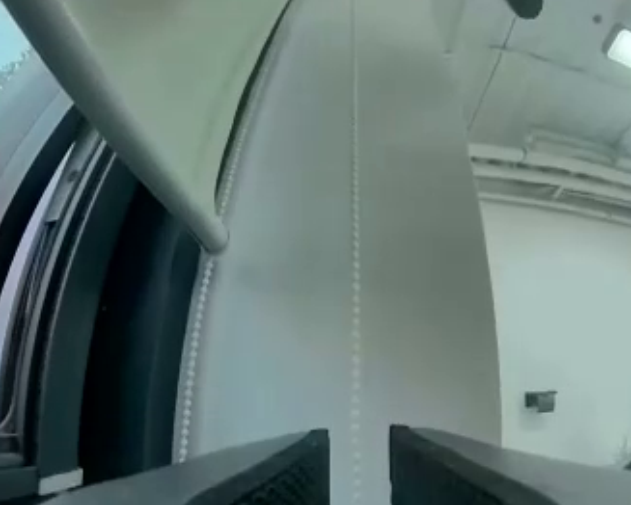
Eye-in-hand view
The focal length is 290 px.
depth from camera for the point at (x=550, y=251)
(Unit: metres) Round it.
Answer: 1.71
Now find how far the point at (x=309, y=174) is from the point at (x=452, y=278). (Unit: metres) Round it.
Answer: 0.16
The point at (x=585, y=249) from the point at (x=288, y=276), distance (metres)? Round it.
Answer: 2.51
